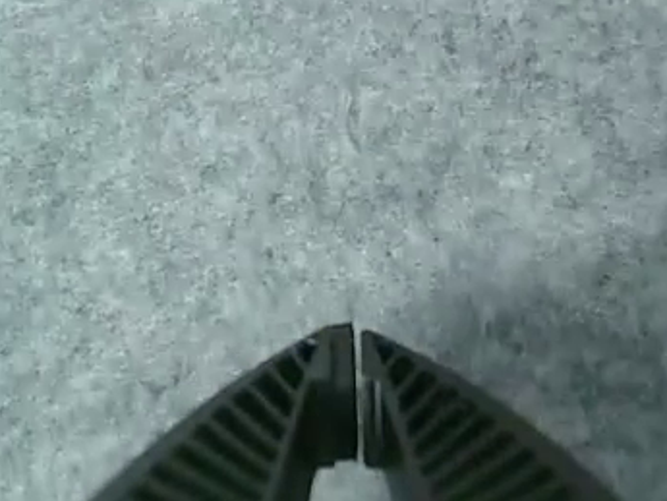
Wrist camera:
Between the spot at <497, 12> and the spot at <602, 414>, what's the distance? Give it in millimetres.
95 millimetres
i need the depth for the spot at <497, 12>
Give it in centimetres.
20.0 centimetres
